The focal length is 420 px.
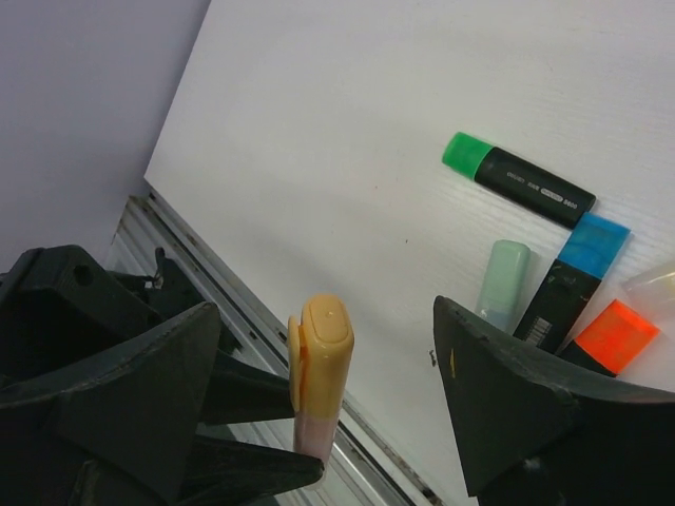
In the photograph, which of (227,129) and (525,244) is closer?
(525,244)

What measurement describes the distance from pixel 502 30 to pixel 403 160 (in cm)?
12.0

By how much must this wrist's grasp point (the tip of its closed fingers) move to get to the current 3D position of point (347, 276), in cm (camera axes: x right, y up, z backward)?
(1.2, 0.1, -21.9)

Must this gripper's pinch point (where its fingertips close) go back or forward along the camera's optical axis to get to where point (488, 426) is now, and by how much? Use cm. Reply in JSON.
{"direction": "back", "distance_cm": 5.3}

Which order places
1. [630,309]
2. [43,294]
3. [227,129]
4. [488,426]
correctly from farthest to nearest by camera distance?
[227,129] > [630,309] > [43,294] > [488,426]

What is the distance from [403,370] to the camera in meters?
0.318

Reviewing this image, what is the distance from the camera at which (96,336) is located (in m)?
0.147

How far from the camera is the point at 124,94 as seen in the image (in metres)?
0.622

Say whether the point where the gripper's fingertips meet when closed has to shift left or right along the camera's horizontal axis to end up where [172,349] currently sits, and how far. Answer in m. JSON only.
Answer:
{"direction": "left", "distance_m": 0.039}

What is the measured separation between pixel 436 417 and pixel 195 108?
0.521 metres

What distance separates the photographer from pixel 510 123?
29.4 centimetres

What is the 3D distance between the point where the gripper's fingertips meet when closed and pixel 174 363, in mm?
55

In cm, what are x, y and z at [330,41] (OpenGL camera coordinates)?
(-0.9, 22.4, -43.2)

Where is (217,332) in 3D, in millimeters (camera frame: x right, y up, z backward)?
(-44, -28, -150)

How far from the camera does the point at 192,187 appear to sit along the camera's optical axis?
56.4 cm

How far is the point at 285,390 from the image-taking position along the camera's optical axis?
0.181 m

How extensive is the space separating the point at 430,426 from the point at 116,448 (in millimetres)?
255

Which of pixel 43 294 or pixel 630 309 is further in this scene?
pixel 630 309

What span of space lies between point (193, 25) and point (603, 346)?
2.248 feet

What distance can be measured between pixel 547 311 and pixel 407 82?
0.224 metres

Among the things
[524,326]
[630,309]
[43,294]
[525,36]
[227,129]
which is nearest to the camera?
[43,294]

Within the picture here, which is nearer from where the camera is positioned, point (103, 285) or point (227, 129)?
point (103, 285)

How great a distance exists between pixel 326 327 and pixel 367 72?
0.330 metres

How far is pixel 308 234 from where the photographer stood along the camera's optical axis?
40.8 cm

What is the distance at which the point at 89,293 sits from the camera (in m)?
0.142

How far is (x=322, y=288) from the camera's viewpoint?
38.5cm

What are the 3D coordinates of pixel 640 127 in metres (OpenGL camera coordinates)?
(0.177, 0.076, -0.243)
